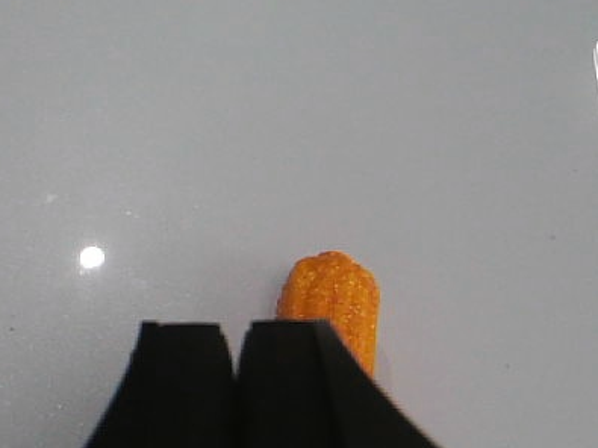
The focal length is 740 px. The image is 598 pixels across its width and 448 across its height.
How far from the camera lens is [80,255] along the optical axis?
1.247 feet

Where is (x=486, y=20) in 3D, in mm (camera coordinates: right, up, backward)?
(127, 139, -518)

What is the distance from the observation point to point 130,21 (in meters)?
0.48

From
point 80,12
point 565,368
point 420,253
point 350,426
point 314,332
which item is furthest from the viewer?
point 80,12

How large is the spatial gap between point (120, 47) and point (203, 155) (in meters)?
0.10

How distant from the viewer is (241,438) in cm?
9.5

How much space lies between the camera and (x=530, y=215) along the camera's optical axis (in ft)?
1.40

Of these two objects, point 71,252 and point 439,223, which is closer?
point 71,252

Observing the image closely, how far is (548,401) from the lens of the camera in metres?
0.37

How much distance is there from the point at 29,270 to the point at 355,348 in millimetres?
169

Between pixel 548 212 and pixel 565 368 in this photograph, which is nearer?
pixel 565 368

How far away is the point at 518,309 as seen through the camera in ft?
1.29

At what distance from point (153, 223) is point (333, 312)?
0.12 metres

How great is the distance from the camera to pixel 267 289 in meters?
0.38

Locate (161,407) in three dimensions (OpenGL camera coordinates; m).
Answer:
(-0.017, -0.023, -0.094)

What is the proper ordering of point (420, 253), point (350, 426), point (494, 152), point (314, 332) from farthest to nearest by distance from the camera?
point (494, 152)
point (420, 253)
point (314, 332)
point (350, 426)

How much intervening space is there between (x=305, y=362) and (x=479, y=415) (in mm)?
273

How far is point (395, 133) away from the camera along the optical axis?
1.479 feet

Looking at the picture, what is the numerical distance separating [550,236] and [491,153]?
60 mm

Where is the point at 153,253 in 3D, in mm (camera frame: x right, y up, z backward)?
(-76, -16, -386)

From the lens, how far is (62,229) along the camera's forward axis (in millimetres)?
388

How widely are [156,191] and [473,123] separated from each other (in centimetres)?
19.6

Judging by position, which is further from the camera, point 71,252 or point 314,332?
point 71,252
